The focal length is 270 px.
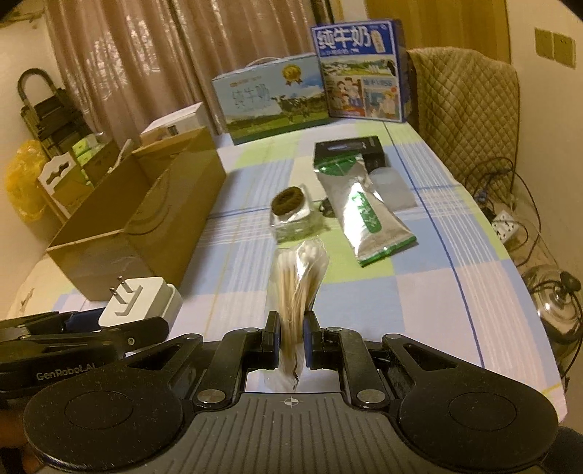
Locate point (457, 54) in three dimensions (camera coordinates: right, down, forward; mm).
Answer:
(479, -571, 516)

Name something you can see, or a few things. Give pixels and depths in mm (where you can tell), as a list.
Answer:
- kettle [554,303]
- power strip [507,226]: 595 mm

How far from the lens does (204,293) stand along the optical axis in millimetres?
350

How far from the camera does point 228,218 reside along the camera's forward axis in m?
0.465

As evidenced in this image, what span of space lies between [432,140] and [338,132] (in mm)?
313

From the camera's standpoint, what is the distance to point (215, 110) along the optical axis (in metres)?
1.454

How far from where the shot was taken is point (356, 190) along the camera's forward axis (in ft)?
1.156

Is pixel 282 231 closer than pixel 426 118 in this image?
Yes

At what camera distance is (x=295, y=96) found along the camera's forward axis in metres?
0.617

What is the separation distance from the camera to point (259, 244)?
39.6 centimetres

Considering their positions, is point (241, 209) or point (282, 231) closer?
point (282, 231)

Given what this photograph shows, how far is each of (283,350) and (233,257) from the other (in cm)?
28.0

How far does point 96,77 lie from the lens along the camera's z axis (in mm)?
1222

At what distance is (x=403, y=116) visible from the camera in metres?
0.586

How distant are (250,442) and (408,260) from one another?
309 millimetres

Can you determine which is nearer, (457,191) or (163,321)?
(163,321)

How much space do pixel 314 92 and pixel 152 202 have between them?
1.676 feet

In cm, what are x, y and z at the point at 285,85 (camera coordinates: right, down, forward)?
(-1.3, -41.9, 59.3)
